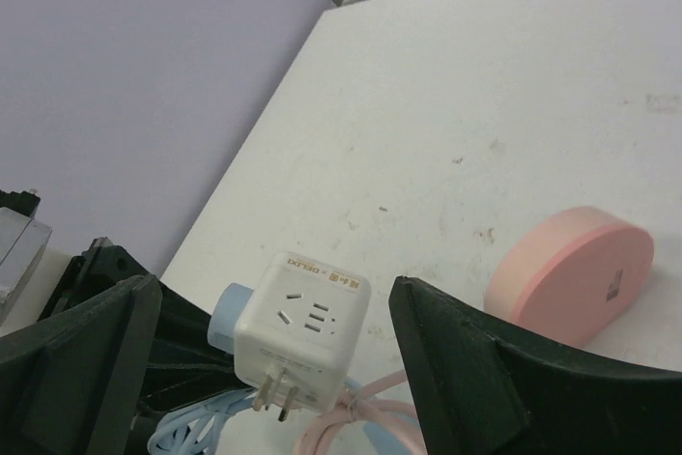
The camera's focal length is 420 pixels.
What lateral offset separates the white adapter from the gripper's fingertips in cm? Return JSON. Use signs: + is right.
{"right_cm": 1.0}

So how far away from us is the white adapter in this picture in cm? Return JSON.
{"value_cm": 19.0}

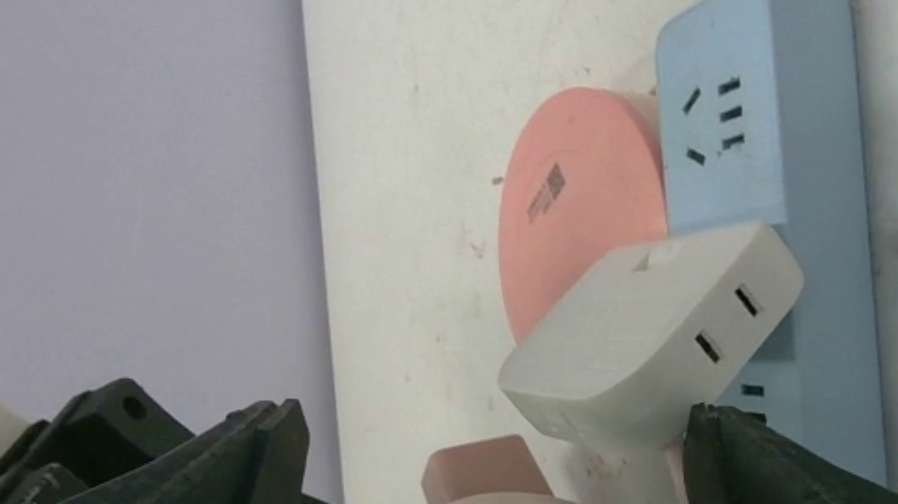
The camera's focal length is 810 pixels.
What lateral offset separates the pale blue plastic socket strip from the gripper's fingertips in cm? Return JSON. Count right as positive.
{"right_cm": 5.6}

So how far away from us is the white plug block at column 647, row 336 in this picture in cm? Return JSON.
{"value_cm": 15.7}

